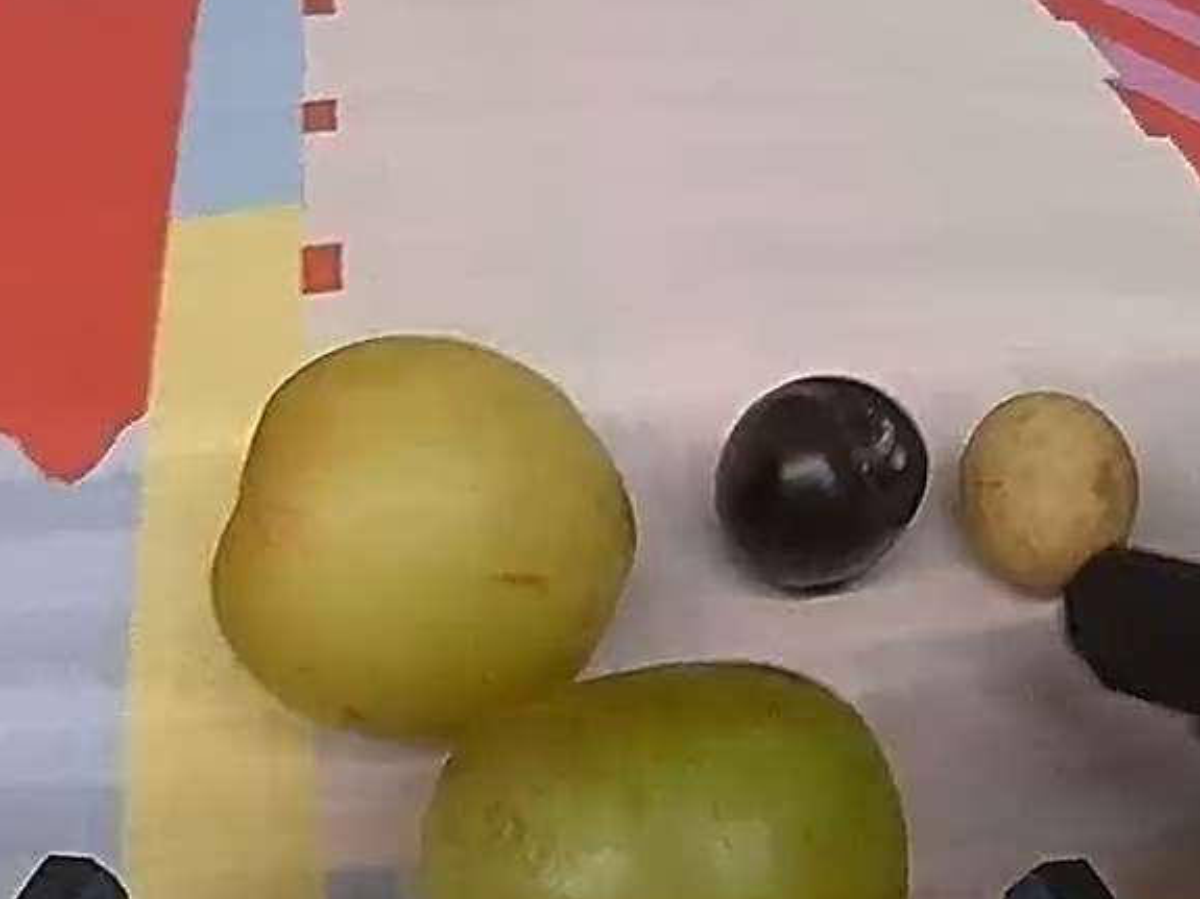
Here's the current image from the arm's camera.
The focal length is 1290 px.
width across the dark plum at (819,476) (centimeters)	2.6
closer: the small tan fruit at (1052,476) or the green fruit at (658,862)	green fruit
